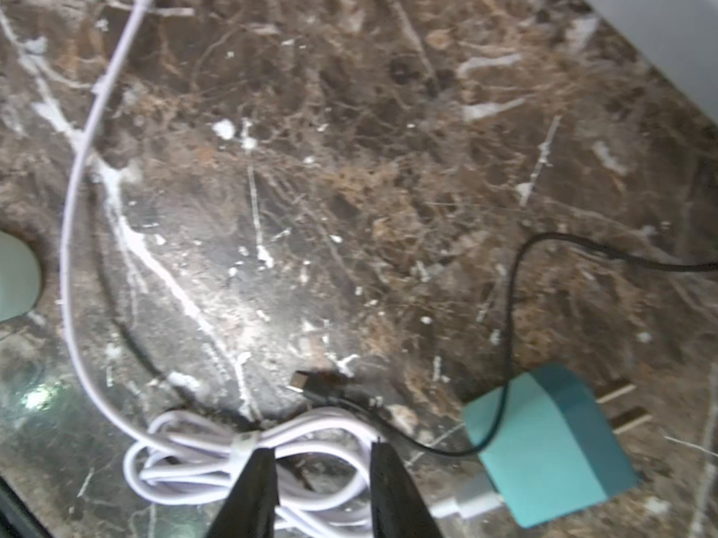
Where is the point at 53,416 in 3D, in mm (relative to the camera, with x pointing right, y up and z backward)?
(-163, -73, -173)

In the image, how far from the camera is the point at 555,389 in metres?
0.138

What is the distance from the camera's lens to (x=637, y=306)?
0.155 meters

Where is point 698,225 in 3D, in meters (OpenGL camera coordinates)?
(0.130, 0.016, -0.151)

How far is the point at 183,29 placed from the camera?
5.85 inches

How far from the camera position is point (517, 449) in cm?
13.6

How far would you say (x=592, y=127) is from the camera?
148mm

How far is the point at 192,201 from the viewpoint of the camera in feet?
0.515

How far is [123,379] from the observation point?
16.9cm

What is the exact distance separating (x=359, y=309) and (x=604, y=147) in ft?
0.374

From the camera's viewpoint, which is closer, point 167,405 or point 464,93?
point 464,93

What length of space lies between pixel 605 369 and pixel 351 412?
0.107m

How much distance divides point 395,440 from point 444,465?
0.023 metres

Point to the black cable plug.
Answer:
(310, 381)

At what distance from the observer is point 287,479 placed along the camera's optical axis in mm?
161

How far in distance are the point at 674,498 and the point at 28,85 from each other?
338mm

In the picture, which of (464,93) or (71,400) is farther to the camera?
(71,400)

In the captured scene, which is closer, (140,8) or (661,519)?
(140,8)
